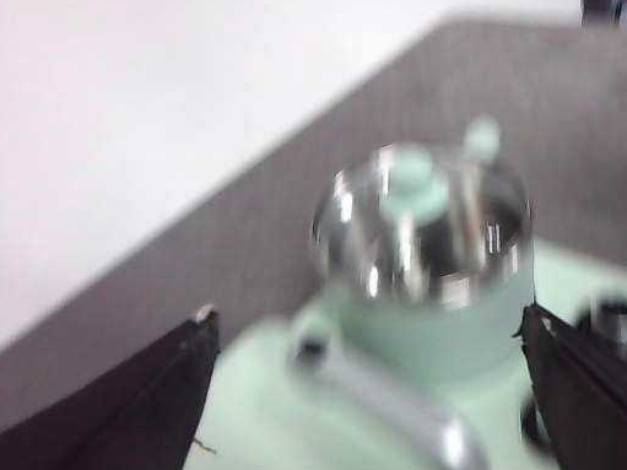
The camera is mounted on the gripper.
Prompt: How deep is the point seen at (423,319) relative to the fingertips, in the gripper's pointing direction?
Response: Measured along the approach axis, the fingertips are short of the point seen at (423,319) by 19.3 cm.

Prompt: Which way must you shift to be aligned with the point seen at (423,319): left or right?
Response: Relative to the gripper, the point seen at (423,319) is on the right.

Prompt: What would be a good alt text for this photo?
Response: A mint-green pot with a shiny metallic lid sits on a mint-green surface, with dark gripper fingers at the photo's edges.

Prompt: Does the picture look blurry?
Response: Yes, much of the picture is blurry.

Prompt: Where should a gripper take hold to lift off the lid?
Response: By the round knob on top.

